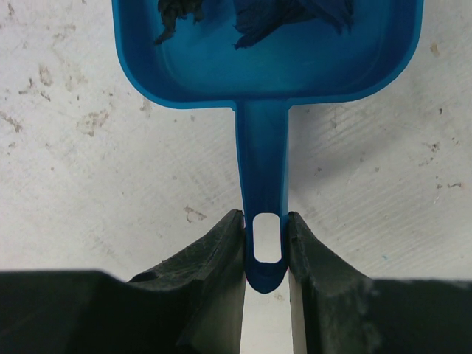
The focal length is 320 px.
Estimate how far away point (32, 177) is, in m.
0.199
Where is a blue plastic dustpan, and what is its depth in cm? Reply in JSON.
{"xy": [310, 66], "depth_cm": 12.8}
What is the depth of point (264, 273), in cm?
13.1
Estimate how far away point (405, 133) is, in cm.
17.4
